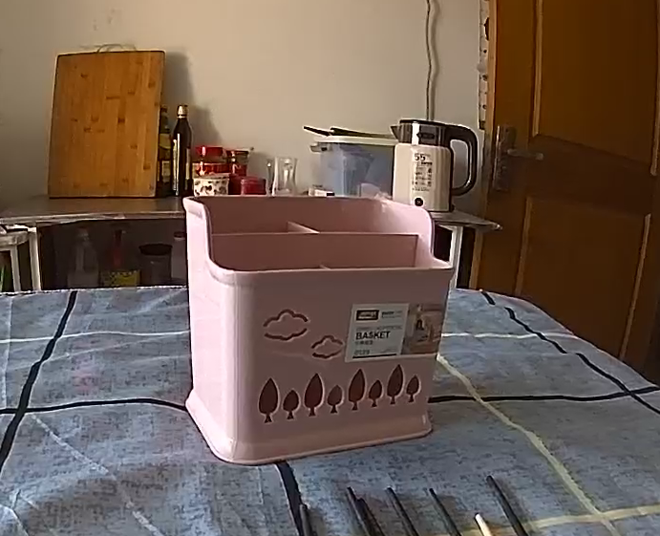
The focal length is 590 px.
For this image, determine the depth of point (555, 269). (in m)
The depth is 1.662 m.
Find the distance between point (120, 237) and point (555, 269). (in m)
Roughly 1.231 m in a straight line.
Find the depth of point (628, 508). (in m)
0.293 m or so.
